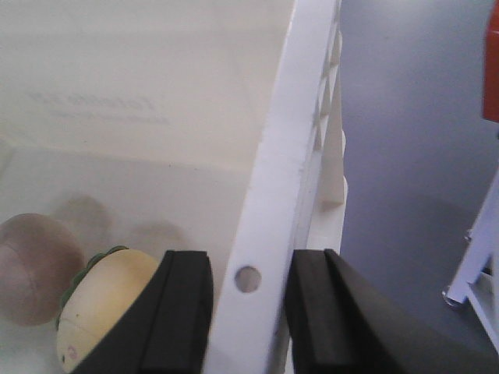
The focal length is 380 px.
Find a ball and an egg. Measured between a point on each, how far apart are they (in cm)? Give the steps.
Ball: at (40, 253), depth ~ 28.9 cm
Egg: at (117, 280), depth ~ 24.3 cm
Offset across the image ~ 7.3 cm
Depth offset = 28.9 - 24.3 = 4.6 cm
Total distance = sqrt(offset across the image**2 + depth offset**2) = sqrt(7.3**2 + 4.6**2) = 8.6 cm
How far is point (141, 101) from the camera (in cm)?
30.3
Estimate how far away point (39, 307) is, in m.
0.284
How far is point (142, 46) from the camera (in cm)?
23.5
